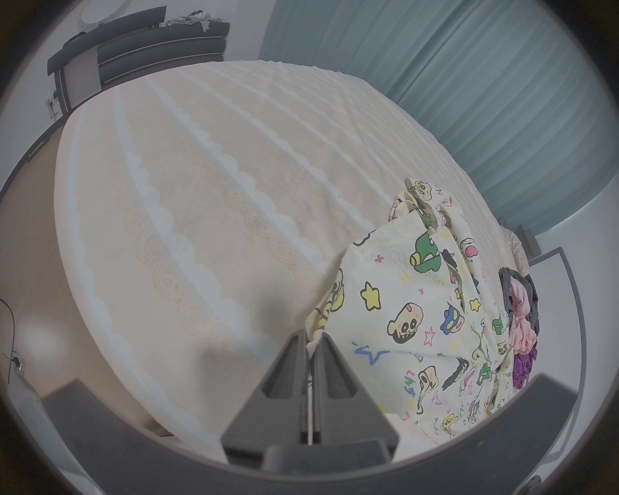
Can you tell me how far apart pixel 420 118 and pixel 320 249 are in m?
1.53

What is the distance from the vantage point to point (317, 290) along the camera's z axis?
0.409 feet

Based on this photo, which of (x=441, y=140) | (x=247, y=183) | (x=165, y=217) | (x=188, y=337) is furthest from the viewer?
(x=441, y=140)

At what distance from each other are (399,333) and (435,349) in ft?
0.21

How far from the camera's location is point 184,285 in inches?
3.63

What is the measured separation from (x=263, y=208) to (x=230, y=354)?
0.366 ft

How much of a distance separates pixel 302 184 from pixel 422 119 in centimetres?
148.3

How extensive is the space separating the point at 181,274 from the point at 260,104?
0.27 m

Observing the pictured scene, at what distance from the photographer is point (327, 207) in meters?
0.17

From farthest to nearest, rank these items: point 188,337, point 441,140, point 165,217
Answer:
point 441,140, point 165,217, point 188,337

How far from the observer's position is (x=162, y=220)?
0.330 feet

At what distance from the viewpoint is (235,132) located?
0.539 feet

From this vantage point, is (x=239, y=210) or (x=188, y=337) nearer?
(x=188, y=337)

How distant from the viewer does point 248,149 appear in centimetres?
16.0

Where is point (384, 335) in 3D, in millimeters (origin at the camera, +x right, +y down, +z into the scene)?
(58, 68, 113)

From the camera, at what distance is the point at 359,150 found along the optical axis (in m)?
0.25

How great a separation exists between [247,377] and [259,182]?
0.15 metres

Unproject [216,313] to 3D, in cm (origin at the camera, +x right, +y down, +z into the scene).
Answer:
(-5.8, 4.1, 9.4)

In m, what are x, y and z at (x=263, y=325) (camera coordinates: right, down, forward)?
(-0.030, 0.051, 0.101)

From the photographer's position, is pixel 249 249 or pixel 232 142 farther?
pixel 232 142

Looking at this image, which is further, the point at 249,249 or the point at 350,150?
the point at 350,150

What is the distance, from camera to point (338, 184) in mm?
189

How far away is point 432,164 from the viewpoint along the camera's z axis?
0.43m
